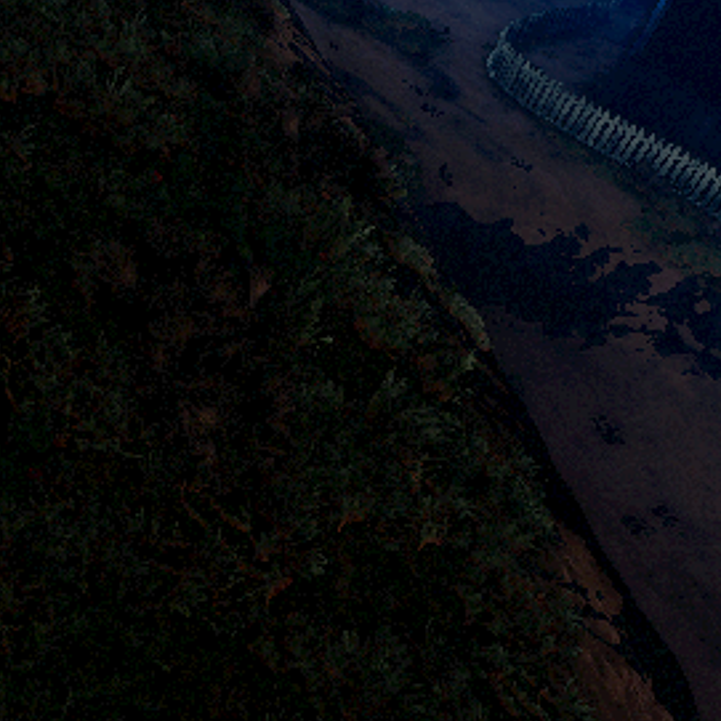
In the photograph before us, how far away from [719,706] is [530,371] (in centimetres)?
731

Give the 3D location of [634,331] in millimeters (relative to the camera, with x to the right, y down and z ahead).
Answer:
(5693, -495, 19101)

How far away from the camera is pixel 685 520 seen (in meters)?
15.5

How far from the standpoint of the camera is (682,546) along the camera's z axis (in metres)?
14.9

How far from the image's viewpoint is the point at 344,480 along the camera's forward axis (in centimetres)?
447

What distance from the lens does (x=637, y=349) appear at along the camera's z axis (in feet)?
62.1

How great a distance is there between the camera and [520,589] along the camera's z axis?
4.83 m

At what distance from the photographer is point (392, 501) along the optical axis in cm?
461

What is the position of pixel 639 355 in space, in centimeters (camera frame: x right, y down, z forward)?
(575, 1, 1887)

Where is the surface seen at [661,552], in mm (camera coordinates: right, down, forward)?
(4857, 3240, 14497)

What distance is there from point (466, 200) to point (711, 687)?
10841mm

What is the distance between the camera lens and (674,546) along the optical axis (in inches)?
581

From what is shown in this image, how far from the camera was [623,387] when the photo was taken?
18.1m

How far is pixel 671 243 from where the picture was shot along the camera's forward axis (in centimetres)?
2095
